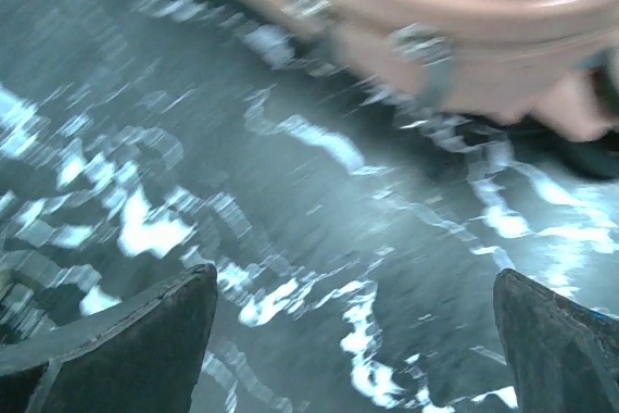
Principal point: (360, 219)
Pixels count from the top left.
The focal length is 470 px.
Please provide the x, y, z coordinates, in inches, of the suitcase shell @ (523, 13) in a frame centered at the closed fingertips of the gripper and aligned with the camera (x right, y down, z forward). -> [1.9, -2.9, -0.8]
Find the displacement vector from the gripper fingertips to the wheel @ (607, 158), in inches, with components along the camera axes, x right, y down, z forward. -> [4.9, -1.9, 3.3]
